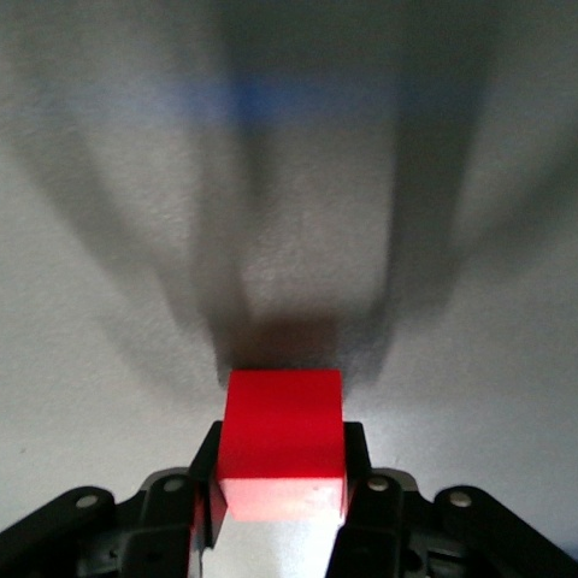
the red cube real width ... 3.5 cm
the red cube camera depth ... 12.9 cm
